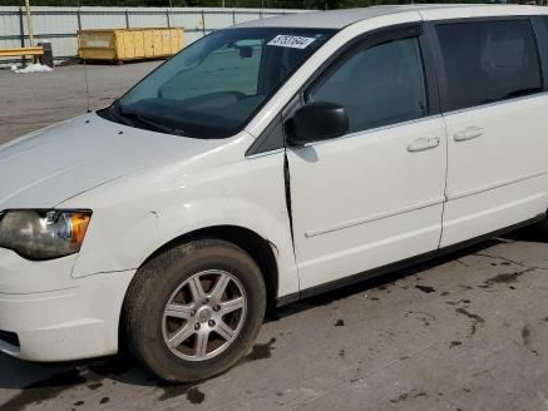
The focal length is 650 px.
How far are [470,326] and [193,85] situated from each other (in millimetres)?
2204

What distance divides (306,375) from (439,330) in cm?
90

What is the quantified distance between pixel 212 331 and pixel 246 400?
0.37 meters

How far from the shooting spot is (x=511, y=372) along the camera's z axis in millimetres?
3259

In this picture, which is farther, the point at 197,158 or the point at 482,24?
the point at 482,24

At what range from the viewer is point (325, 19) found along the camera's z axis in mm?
3909

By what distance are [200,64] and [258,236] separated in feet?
5.10

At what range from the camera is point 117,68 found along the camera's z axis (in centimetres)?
2643

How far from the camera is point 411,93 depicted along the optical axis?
3.81 meters

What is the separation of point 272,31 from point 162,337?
2.01 m

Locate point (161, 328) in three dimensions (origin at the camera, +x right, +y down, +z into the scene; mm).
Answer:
(-524, 573, 3057)

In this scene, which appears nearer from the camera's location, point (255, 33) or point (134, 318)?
point (134, 318)

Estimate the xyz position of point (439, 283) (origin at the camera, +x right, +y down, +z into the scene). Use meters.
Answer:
(1.10, 0.52, 4.33)

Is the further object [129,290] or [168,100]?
[168,100]

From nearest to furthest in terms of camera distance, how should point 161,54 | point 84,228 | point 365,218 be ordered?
point 84,228 < point 365,218 < point 161,54

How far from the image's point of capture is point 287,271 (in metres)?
3.41

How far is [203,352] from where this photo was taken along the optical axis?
10.6 feet

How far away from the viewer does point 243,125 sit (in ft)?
10.7

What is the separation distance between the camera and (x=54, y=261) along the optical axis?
112 inches

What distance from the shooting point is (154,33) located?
2958cm

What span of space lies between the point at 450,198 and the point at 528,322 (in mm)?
848

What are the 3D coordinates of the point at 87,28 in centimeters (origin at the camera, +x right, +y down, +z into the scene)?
(-919, -873, 3224)

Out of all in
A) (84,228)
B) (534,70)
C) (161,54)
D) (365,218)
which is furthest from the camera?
(161,54)
